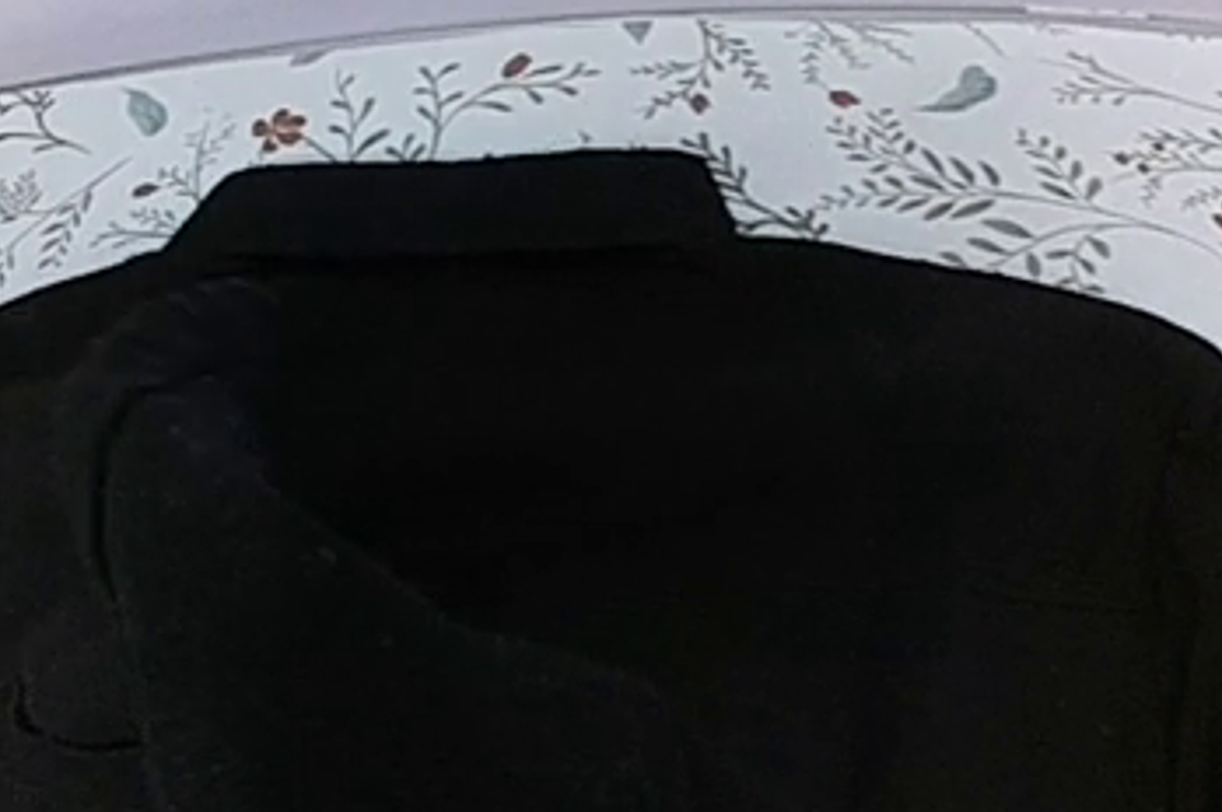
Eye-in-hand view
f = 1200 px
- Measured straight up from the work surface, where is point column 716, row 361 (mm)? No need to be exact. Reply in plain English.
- Its height is 23 mm.
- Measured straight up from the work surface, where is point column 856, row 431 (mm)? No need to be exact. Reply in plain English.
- Its height is 18 mm.
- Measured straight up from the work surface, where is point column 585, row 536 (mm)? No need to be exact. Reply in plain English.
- It's 20 mm up.
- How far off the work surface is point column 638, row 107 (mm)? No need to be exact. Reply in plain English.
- Its height is 0 mm.
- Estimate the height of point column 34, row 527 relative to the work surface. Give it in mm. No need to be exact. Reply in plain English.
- It's 49 mm up.
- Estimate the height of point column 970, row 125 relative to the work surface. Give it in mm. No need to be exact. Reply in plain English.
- It's 0 mm up.
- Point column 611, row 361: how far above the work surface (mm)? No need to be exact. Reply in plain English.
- Its height is 26 mm.
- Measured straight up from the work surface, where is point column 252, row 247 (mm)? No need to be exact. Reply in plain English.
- It's 19 mm up.
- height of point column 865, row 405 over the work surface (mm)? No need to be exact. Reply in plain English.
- Its height is 18 mm.
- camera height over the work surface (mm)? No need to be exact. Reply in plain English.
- The camera is at 274 mm.
